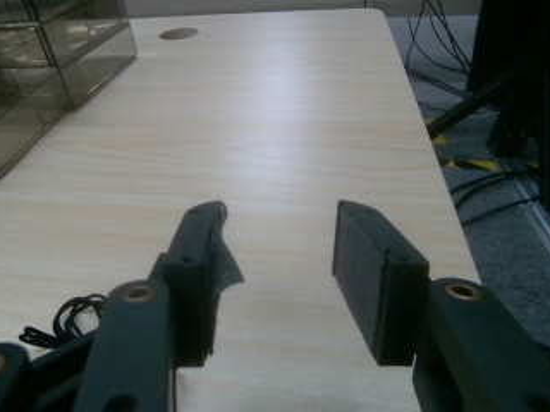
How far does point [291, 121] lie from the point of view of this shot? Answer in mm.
Approx. 286 mm.
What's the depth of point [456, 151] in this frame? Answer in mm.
Approx. 1171 mm.
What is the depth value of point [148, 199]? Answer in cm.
Approx. 21.7 cm.
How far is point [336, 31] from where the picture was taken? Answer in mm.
Approx. 451 mm.
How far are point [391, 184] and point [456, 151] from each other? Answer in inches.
Approx. 42.0 in.
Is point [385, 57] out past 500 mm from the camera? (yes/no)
No.
